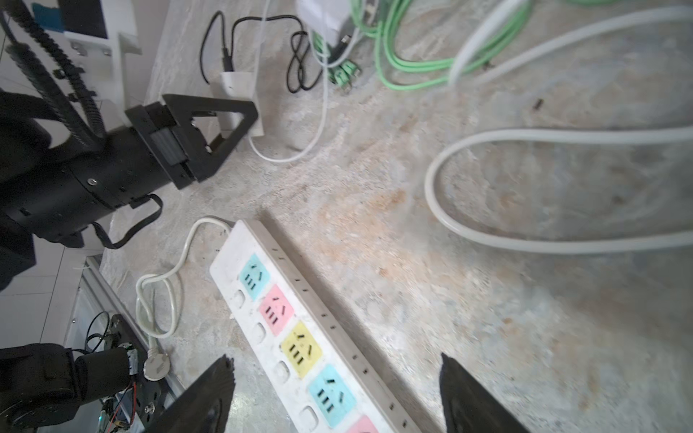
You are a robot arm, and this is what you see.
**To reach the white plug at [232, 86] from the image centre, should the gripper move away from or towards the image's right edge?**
Away from.

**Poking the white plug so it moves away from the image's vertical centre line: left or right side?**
Right.

